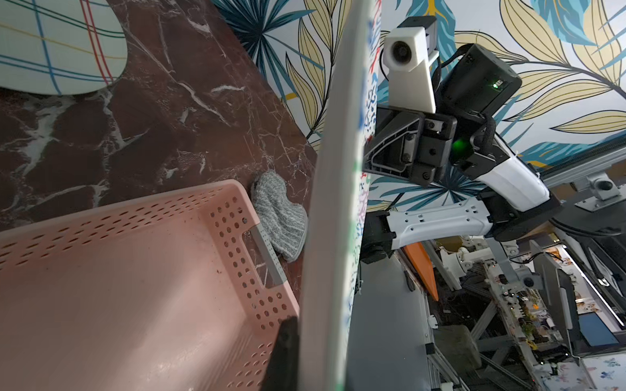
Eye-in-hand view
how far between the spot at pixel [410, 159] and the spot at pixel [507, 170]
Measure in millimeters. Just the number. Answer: 242
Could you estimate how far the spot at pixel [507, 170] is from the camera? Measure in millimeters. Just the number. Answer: 419
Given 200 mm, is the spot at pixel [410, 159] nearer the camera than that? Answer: Nope
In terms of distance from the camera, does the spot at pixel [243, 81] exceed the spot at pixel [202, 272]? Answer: Yep
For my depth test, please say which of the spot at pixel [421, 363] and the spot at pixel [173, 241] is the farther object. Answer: spot at pixel [421, 363]
